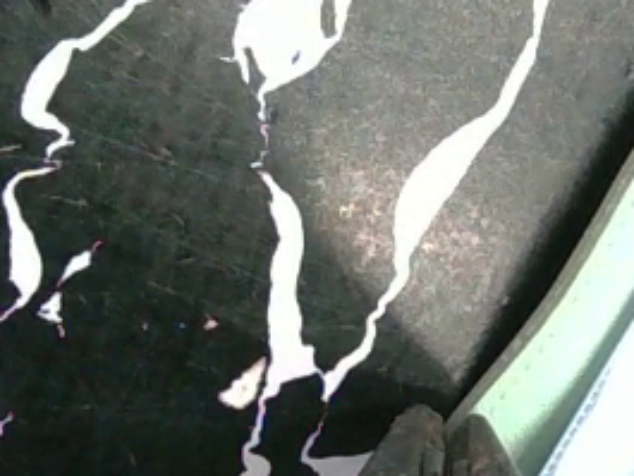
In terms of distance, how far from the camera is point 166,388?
135 mm

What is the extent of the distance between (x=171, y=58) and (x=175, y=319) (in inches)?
1.27

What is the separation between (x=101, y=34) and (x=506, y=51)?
1.90 inches

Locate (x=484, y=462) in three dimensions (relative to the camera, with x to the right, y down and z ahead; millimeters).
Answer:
(19, 26, 116)

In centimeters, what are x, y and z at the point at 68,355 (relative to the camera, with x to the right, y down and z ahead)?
(-3.0, 1.5, 13.1)

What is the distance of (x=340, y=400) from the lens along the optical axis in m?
0.14

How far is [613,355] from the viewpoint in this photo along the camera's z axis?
0.15 meters

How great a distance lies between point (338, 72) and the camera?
126mm

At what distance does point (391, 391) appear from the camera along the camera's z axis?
144 millimetres

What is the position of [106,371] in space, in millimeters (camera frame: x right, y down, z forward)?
(-26, 17, 133)

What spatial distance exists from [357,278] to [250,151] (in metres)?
0.02

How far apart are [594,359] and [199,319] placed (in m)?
0.06

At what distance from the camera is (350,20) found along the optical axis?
124 millimetres

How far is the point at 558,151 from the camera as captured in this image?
0.449 feet

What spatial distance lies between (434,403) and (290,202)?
38 mm

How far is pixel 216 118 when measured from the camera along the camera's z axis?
124 millimetres

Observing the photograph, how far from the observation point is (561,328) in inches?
5.69
